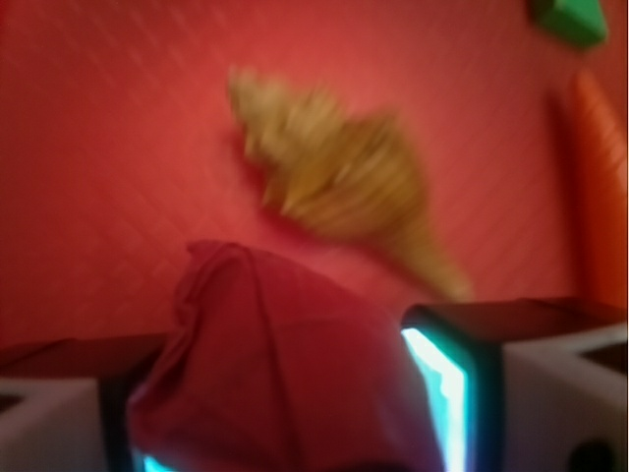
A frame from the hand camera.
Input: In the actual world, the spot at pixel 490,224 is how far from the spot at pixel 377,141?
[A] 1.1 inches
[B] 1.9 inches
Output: [B] 1.9 inches
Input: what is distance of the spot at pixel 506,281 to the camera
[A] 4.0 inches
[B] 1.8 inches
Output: [A] 4.0 inches
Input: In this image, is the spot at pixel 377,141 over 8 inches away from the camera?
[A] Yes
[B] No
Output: [B] No
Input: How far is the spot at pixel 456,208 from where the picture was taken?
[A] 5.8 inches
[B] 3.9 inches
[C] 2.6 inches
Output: [B] 3.9 inches
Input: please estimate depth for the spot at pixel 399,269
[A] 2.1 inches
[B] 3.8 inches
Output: [B] 3.8 inches
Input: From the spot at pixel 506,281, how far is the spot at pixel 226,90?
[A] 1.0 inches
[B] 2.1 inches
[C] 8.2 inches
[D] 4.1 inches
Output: [D] 4.1 inches
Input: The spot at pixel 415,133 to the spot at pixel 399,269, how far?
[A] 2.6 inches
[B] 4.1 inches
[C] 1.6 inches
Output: [C] 1.6 inches
